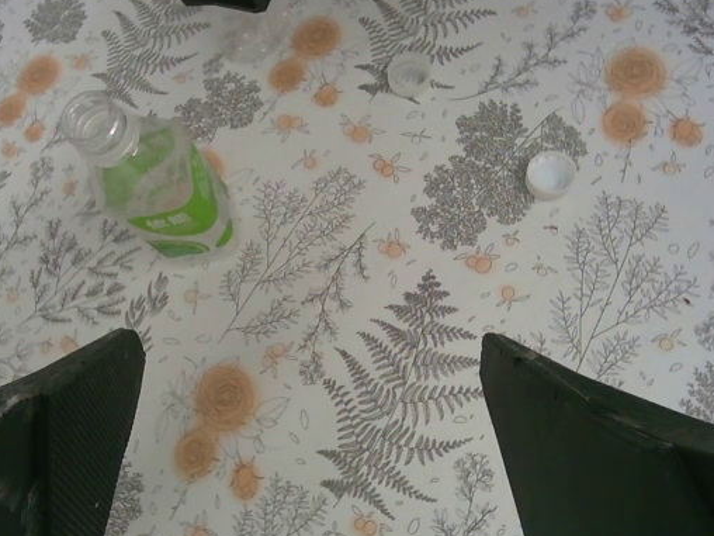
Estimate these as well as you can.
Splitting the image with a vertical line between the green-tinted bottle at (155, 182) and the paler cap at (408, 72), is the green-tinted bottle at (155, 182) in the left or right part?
left

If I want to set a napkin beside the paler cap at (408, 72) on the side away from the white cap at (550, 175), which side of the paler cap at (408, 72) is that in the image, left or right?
left

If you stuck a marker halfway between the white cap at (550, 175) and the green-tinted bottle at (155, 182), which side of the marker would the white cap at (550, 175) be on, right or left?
right

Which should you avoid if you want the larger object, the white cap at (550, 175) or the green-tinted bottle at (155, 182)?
the white cap

